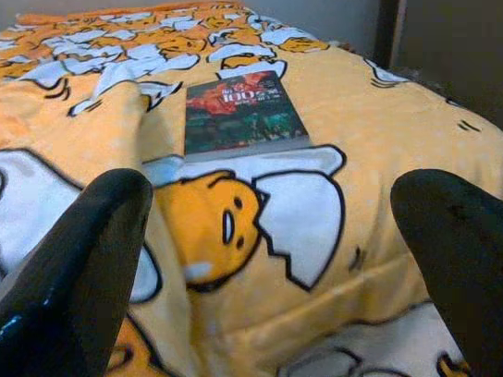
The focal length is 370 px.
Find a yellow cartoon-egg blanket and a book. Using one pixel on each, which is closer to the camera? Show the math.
Yellow cartoon-egg blanket: at (273, 249), depth: about 33.9 cm
Book: at (239, 115), depth: about 47.9 cm
Depths: 33.9 < 47.9
Answer: yellow cartoon-egg blanket
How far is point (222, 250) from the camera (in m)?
0.332
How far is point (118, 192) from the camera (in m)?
0.085
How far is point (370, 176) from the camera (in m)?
0.387
